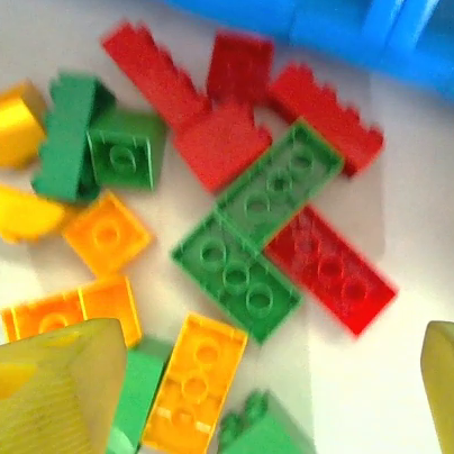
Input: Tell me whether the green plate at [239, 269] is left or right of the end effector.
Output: left
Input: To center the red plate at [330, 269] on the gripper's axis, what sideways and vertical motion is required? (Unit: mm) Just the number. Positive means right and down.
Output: [28, 65]
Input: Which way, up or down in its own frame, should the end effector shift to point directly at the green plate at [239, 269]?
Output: down
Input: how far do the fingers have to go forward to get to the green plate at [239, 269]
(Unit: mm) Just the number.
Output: 108
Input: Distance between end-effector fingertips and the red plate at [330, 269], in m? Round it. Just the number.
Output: 0.13
